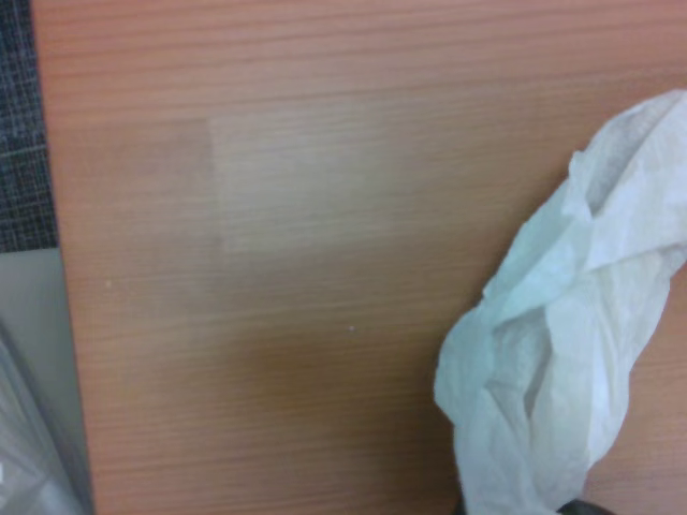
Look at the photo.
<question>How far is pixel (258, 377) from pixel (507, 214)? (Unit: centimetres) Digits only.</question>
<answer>7.5</answer>
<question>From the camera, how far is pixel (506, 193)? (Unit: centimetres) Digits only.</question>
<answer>16.0</answer>
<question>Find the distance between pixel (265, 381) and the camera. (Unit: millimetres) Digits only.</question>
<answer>163</answer>
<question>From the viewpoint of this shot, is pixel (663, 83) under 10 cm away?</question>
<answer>no</answer>
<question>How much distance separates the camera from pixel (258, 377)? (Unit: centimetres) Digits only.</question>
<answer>16.3</answer>
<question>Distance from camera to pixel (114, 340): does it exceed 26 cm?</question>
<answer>no</answer>
